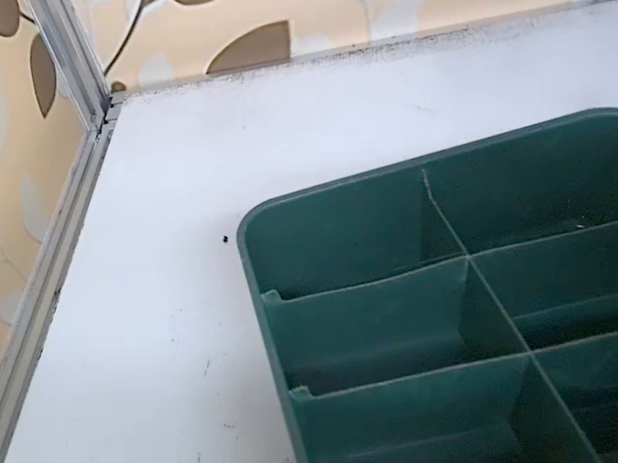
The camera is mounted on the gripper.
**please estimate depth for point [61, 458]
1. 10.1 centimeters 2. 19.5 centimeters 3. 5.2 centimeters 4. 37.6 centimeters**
4

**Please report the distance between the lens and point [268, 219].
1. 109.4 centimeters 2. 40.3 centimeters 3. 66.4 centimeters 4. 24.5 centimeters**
2

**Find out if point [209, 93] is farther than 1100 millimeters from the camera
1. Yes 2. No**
2

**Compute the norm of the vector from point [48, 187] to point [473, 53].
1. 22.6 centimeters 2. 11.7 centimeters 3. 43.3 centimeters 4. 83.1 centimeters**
3

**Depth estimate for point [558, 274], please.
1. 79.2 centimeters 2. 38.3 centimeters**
2

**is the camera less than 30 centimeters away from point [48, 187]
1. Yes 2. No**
2

